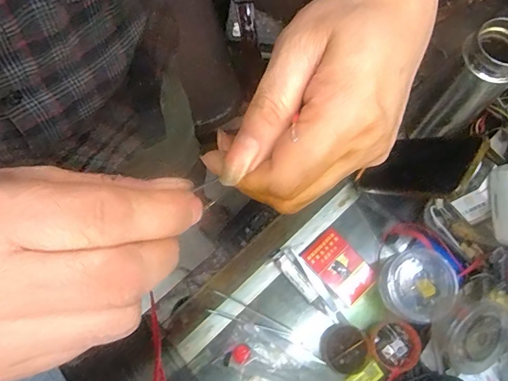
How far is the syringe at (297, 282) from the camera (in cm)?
50.9
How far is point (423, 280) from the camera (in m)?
0.442
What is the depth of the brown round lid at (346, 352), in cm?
48.5
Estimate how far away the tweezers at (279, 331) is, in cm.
49.7
